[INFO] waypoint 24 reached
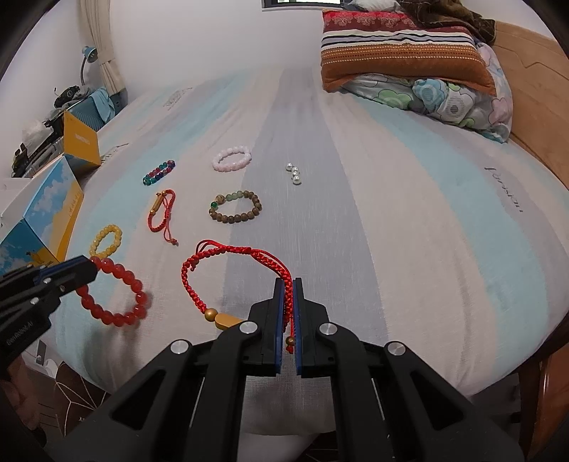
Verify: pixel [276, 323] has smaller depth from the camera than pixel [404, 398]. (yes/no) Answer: No.
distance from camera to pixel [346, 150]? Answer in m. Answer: 0.359 meters.
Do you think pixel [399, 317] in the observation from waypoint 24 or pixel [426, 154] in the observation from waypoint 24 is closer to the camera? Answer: Pixel [399, 317] in the observation from waypoint 24.
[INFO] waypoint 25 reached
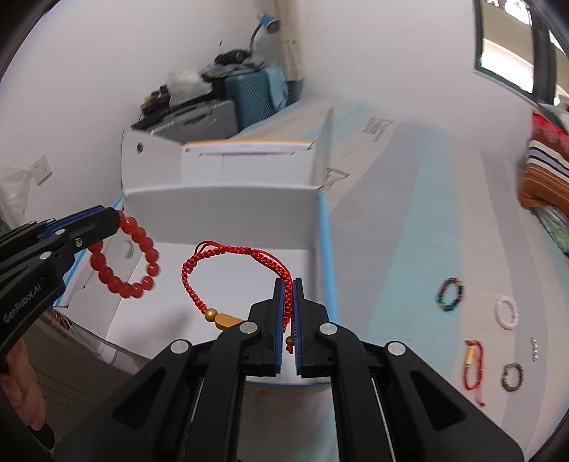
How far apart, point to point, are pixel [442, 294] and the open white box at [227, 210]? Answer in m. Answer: 0.365 meters.
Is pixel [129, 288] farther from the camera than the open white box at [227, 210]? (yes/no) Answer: No.
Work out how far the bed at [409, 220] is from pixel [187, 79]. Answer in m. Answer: 0.930 meters.
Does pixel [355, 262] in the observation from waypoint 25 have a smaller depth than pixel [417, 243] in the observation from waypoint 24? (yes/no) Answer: No.
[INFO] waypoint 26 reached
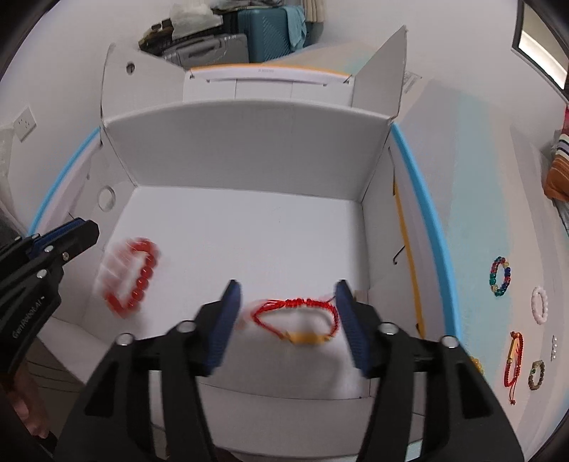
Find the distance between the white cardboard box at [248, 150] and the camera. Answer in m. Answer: 0.213 meters.
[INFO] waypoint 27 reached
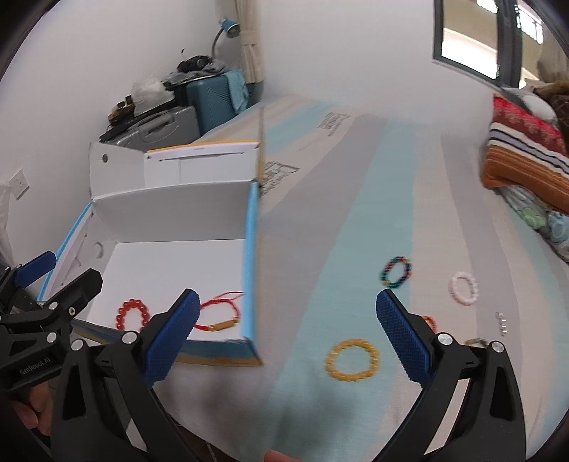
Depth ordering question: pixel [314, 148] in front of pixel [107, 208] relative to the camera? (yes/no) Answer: No.
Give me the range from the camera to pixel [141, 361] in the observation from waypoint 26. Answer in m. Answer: 0.056 meters.
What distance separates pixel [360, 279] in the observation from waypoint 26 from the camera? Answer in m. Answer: 0.207 meters.
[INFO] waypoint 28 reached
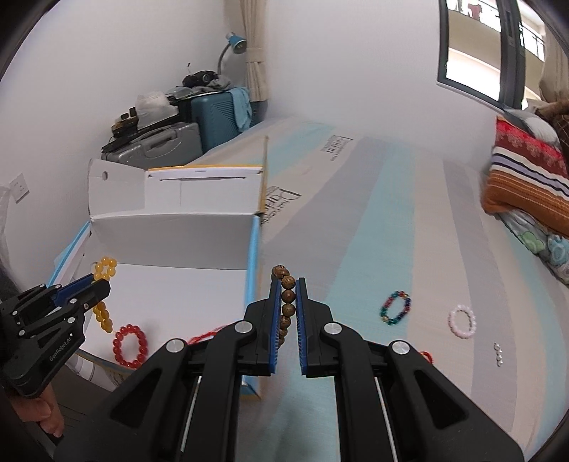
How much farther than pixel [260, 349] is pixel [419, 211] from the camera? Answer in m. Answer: 0.511 meters.
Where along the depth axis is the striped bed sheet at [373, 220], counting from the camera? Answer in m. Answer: 0.526 meters.
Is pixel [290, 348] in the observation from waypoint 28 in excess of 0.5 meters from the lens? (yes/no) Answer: No.
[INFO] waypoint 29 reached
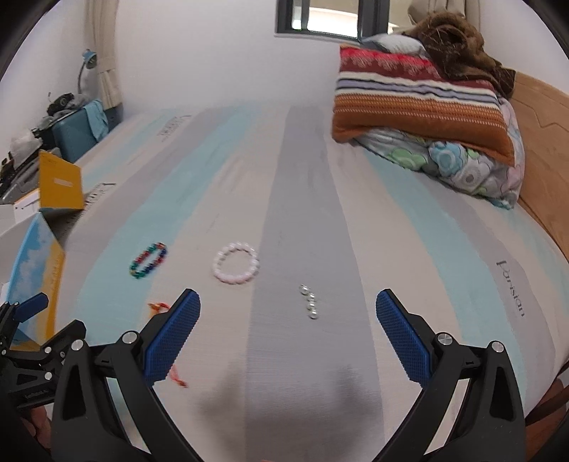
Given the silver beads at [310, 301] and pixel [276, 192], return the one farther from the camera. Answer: Pixel [276, 192].
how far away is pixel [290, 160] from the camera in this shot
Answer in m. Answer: 0.595 meters.
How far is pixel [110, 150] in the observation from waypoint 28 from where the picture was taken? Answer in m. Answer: 0.608 meters.
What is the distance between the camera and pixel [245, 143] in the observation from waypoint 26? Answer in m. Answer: 0.207 meters.
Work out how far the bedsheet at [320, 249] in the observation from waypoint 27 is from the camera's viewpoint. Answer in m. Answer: 0.376 meters.
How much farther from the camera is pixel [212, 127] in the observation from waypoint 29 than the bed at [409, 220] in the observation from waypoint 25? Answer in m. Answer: 0.365 meters.
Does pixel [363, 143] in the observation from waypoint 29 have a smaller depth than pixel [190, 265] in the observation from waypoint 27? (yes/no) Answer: No.
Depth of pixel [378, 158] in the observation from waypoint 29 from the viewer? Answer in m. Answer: 0.665 meters.
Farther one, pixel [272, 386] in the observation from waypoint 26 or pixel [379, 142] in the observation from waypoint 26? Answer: Pixel [379, 142] in the observation from waypoint 26.
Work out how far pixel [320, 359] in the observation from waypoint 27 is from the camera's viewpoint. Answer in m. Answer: 0.242 meters.
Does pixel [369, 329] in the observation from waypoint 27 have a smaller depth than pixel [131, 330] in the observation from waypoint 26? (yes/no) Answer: No.
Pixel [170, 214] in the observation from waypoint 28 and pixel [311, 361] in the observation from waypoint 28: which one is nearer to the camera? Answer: Pixel [311, 361] in the observation from waypoint 28.
